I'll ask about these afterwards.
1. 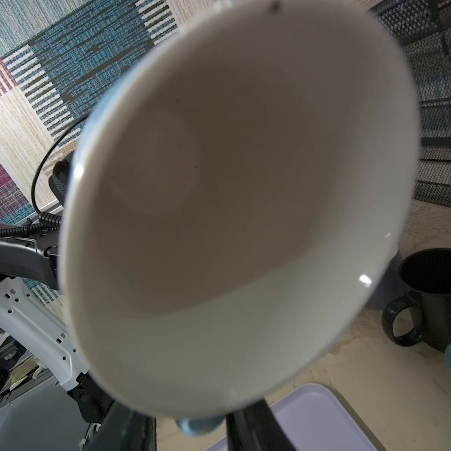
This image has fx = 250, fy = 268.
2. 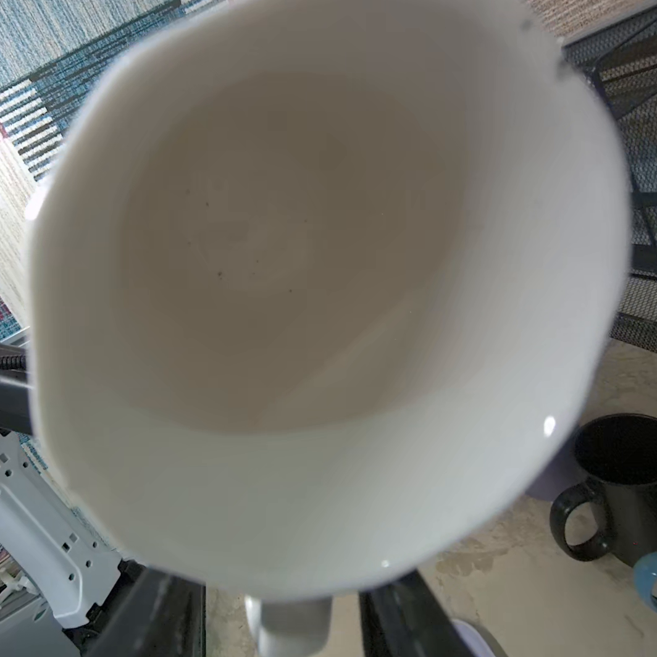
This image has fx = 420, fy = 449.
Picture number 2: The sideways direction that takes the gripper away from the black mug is left.
